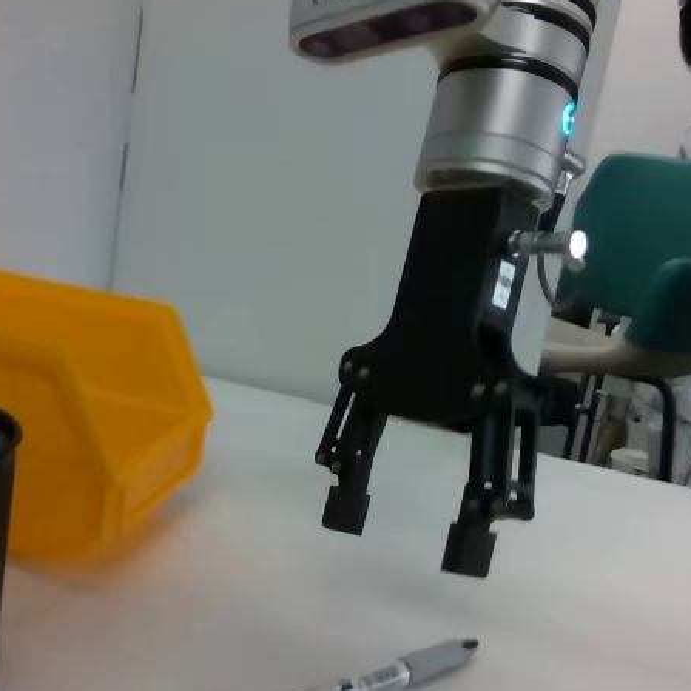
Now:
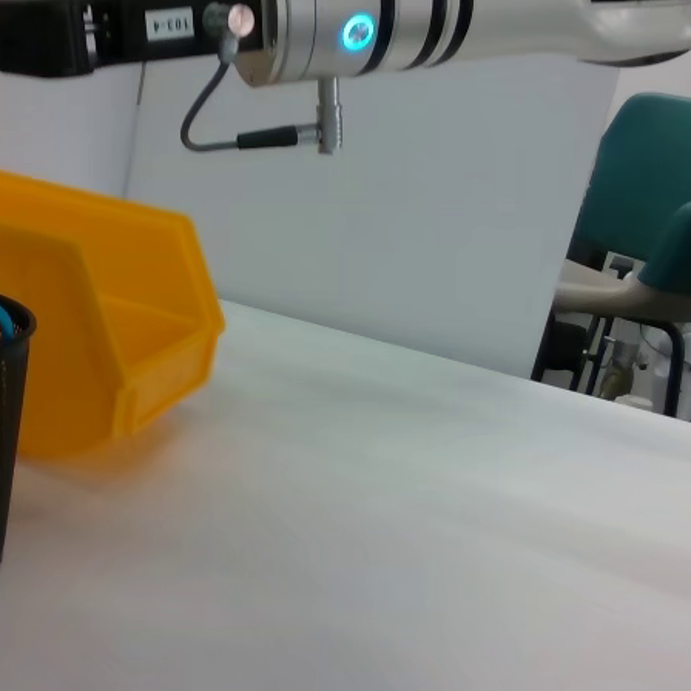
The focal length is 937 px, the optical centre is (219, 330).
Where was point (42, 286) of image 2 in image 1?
[29, 387]
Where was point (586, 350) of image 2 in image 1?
[579, 404]
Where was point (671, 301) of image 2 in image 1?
[659, 358]
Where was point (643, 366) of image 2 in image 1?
[637, 418]
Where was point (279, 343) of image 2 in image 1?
[270, 421]
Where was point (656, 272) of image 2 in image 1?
[642, 329]
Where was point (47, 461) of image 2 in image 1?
[38, 562]
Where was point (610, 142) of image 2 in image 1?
[587, 202]
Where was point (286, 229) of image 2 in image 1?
[271, 306]
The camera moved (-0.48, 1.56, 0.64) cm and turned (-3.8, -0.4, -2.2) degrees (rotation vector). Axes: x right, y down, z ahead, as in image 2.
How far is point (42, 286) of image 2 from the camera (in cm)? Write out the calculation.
In image 1: (29, 387)
Lens distortion: small
Corrected for the turn = (29, 387) rotated by (3.8, 0.4, 2.2) degrees = (35, 318)
Shift in y = 318 − 286 = 32 px
Pixels from centre = 318 − 330 = -12 px
Depth = (focal length × move down − pixels from centre × move ahead) ÷ shift = (937 × 1.56 − (-12) × 0.64) ÷ 32 = (1461.72 − (-7.68)) ÷ 32 = 1469.4 ÷ 32 = 45.9 cm
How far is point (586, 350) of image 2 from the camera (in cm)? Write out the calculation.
In image 1: (579, 404)
Lens distortion: small
Corrected for the turn = (579, 404) rotated by (3.8, 0.4, 2.2) degrees = (583, 356)
Shift in y = 356 − 350 = 6 px, too small to triangulate
Depth by eye ≈ 245.1 cm
